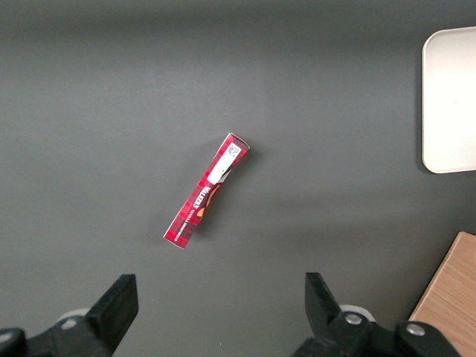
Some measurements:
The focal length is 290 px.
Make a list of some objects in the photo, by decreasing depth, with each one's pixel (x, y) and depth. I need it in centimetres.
1. brown wooden board: [448, 303]; 54.9 cm
2. white plastic tray: [449, 57]; 52.7 cm
3. red snack box: [233, 149]; 47.6 cm

